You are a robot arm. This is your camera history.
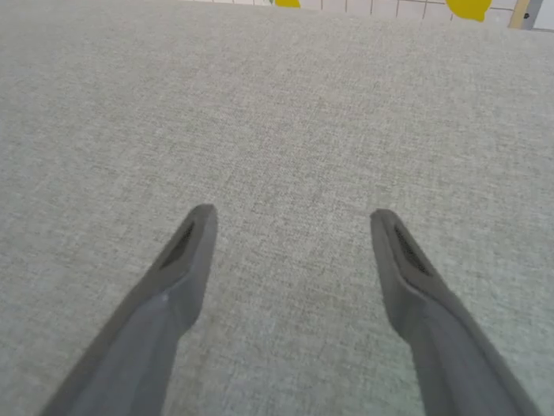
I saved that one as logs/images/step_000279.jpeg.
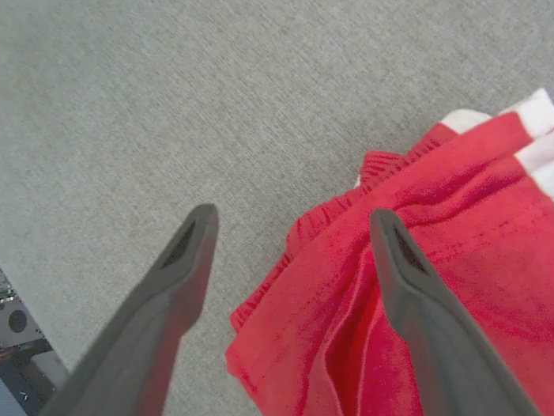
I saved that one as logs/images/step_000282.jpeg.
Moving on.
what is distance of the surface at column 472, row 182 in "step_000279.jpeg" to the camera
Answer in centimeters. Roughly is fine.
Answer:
14cm
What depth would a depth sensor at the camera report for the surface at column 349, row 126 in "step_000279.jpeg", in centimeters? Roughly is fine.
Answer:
17cm
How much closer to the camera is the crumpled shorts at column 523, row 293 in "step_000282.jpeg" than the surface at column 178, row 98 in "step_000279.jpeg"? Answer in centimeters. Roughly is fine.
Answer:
5cm
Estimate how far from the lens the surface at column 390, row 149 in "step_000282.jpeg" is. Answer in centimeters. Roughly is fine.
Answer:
16cm
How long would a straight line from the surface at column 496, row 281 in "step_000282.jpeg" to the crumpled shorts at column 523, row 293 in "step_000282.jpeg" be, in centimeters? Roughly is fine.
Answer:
1cm
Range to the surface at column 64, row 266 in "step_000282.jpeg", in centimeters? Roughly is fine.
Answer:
20cm
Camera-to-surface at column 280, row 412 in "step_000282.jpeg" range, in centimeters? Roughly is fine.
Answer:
15cm
